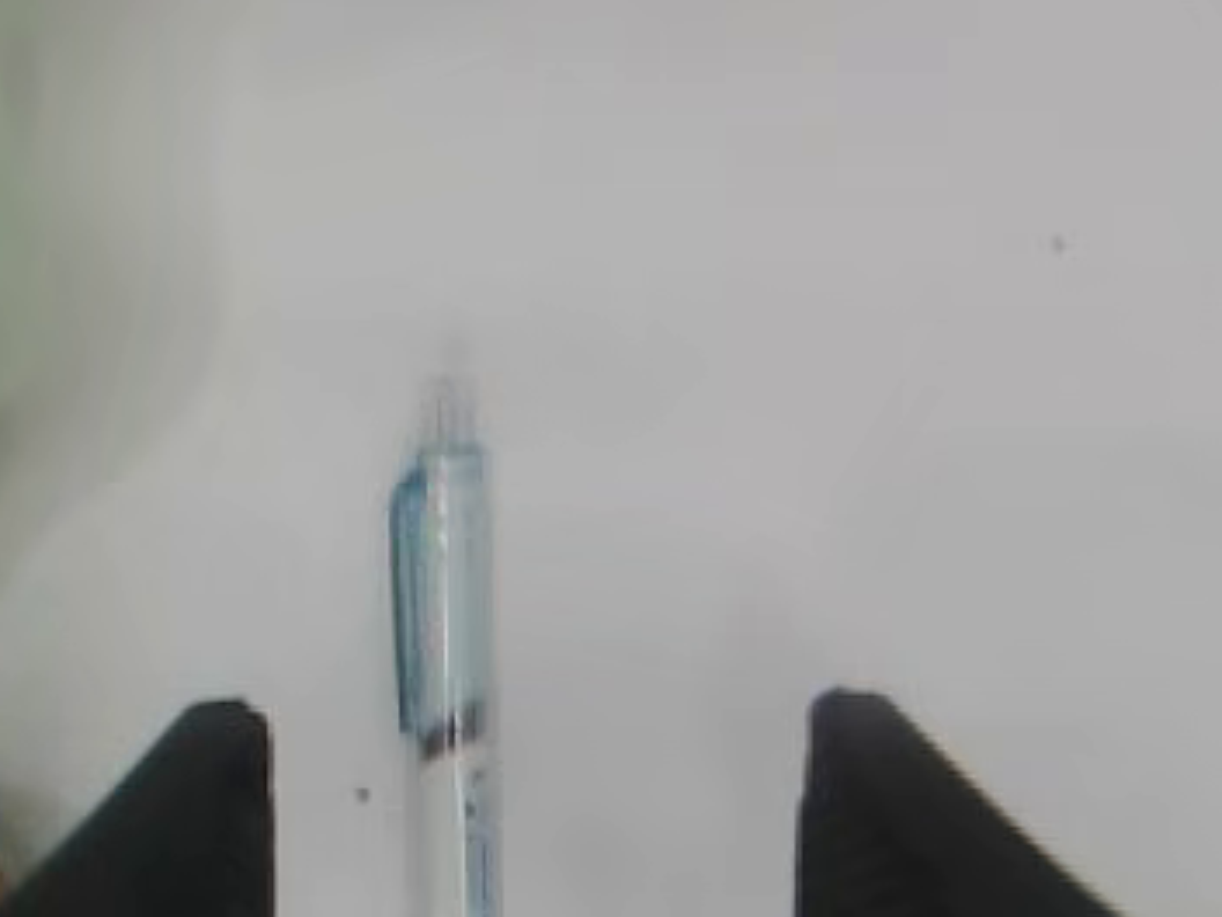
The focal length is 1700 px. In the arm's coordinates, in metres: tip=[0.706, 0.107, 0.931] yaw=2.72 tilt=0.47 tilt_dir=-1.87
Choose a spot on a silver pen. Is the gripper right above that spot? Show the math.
Silver pen: at (439, 515)
Spot straight below the gripper: (578, 657)
Offset right in the picture ≈ -0.023 m
Offset up in the picture ≈ 0.024 m
Picture right, in the arm's axes = (cos(yaw), sin(yaw)) = (cos(2.72), sin(2.72)) = (-0.912, 0.409)
Picture up, in the arm's axes = (-sin(yaw), cos(yaw)) = (-0.409, -0.912)
Move = offset right * picture right + offset up * picture up = -0.023 * (-0.912, 0.409) + 0.024 * (-0.409, -0.912) = (0.011, -0.031) m
Target = tip + move = (0.706, 0.107) + (0.011, -0.031) = (0.717, 0.076) m
Distance to move = sqrt(0.011^2 + (-0.031)^2) = 0.033 m
Lined up (within 0.02 m)? 0.033 >= 0.02, so no
